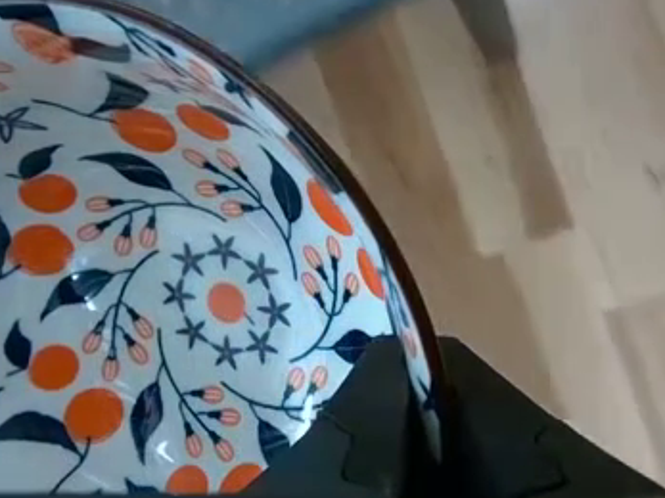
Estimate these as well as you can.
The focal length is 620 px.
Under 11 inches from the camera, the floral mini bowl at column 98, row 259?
yes
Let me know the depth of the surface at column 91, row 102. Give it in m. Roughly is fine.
0.13 metres
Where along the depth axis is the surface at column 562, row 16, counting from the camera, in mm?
284 millimetres
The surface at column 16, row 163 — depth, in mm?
148 millimetres
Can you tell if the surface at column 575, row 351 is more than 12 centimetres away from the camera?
yes
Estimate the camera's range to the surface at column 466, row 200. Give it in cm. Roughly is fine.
30 centimetres
